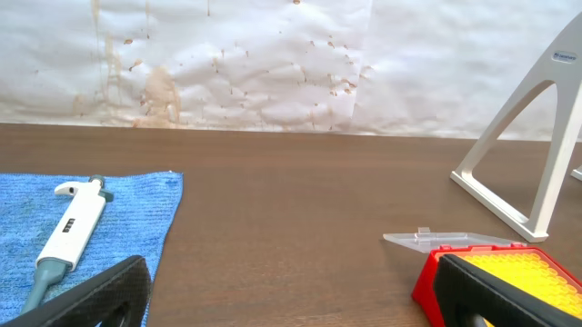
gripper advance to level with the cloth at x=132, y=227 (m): 0.191
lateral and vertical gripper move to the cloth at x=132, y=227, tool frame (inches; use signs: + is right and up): -7.5, -5.7
